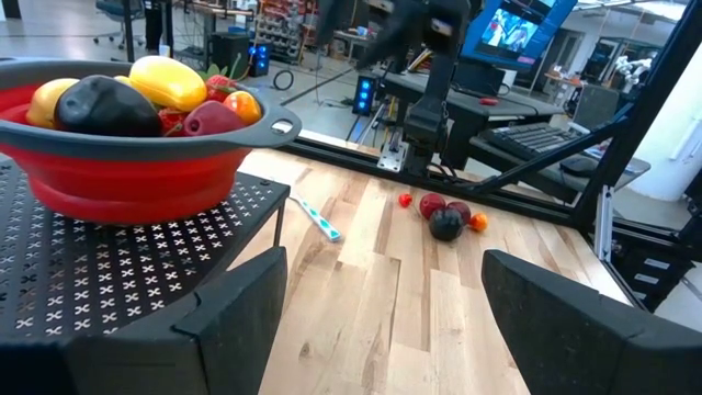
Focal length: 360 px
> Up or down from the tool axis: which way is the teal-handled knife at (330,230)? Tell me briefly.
You'd move down.
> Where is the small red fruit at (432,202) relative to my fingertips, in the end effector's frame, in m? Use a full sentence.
It's 0.102 meters to the right, 0.123 meters down and 0.388 meters forward.
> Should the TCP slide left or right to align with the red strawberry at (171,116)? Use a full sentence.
The red strawberry at (171,116) is positioned to the gripper's left.
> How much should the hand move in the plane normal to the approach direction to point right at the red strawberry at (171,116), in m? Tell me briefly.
Move 0.140 meters to the left and 0.026 meters up.
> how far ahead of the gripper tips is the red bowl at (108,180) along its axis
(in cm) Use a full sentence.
Looking down the gripper's axis, the fingertips are behind the red bowl at (108,180) by 9.0 centimeters.
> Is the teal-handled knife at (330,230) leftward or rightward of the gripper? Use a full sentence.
From the hand's current position, the teal-handled knife at (330,230) is to the left.
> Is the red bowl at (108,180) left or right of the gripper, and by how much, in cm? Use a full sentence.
For the fingers to line up with the red bowl at (108,180), the hand should shift 14.7 centimeters to the left.
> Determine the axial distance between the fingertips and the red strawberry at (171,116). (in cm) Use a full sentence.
Moving straight along its axis, the tool tip reaches the level of the red strawberry at (171,116) after 15.8 centimeters.
